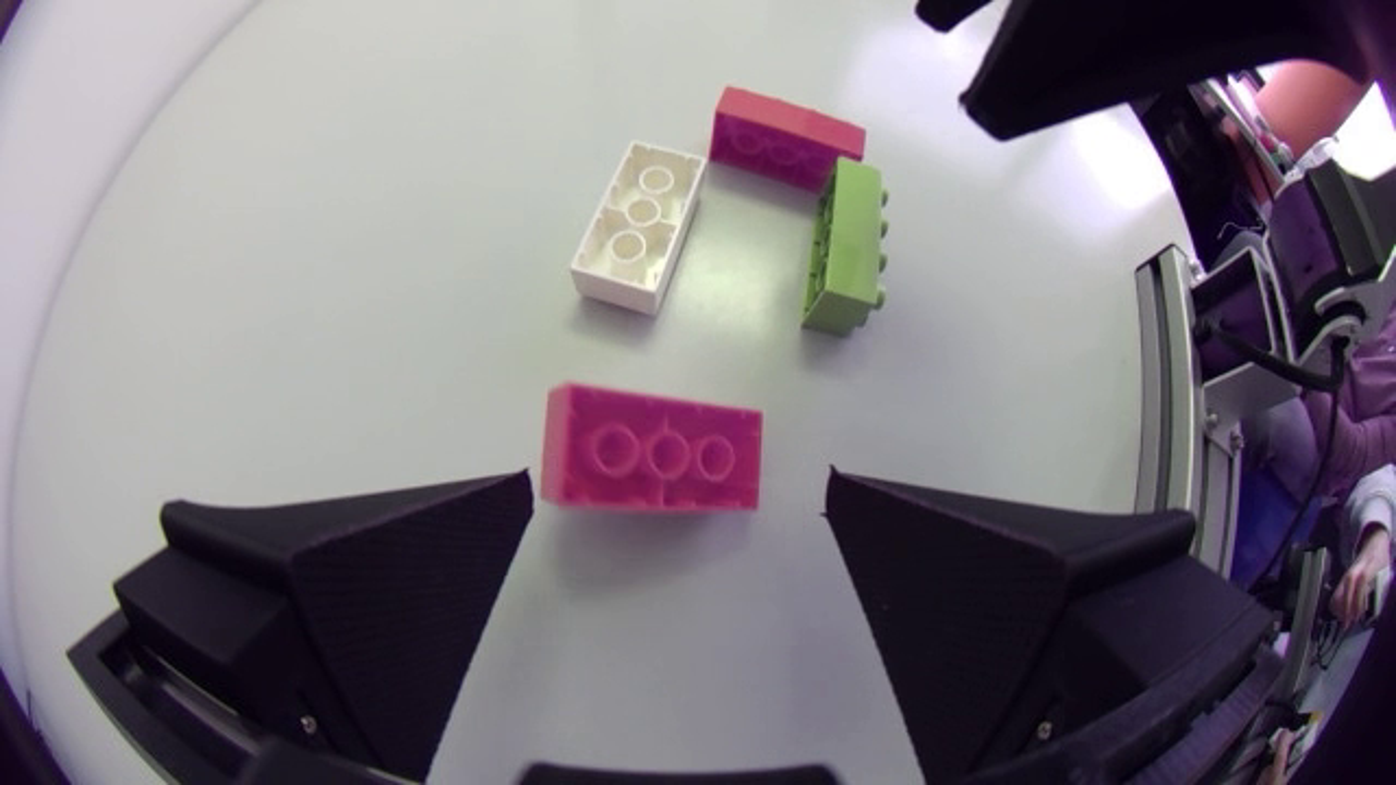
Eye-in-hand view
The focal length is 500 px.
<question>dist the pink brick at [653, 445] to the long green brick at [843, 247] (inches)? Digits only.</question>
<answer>3.7</answer>
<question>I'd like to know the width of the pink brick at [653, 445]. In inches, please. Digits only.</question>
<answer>1.2</answer>
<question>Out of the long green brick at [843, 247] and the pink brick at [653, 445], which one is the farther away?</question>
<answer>long green brick</answer>
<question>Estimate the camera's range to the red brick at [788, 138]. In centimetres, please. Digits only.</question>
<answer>18.5</answer>
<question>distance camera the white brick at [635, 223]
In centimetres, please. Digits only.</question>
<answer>17.5</answer>
